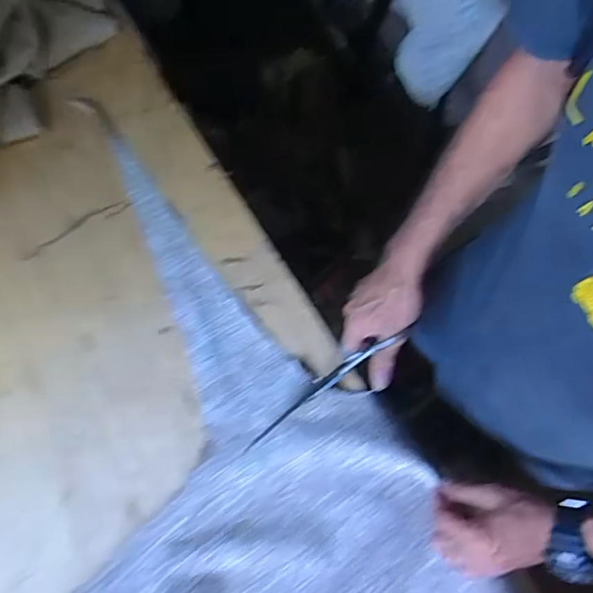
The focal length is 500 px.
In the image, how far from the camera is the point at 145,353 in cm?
62.3

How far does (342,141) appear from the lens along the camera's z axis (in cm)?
158.8

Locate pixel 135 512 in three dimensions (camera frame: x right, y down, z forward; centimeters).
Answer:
(-18.5, 24.7, 55.8)

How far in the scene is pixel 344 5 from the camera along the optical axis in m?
1.701

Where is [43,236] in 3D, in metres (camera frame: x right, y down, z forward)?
(-0.333, -0.079, 0.654)

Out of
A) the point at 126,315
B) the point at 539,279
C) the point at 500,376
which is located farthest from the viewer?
the point at 126,315

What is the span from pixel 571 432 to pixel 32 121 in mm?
732

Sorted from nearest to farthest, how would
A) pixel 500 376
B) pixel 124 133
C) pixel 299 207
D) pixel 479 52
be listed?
pixel 500 376, pixel 124 133, pixel 479 52, pixel 299 207

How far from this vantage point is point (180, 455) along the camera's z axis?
1.875 ft

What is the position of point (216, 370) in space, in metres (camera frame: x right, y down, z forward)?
(-0.099, 0.092, 0.613)

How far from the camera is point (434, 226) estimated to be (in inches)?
19.64

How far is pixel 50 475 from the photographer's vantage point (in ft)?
1.865

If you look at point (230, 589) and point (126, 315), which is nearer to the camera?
point (230, 589)

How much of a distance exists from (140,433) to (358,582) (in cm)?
30.1

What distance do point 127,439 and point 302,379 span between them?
21.9 cm

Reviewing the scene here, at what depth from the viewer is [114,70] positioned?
0.723 metres

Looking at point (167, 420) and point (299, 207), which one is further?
point (299, 207)

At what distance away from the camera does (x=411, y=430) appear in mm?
1339

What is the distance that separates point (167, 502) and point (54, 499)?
13.2 cm

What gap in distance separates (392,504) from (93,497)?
13.64 inches

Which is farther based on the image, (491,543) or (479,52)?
(479,52)

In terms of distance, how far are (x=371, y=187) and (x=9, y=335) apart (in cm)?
125.1

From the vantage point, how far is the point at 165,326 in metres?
0.630
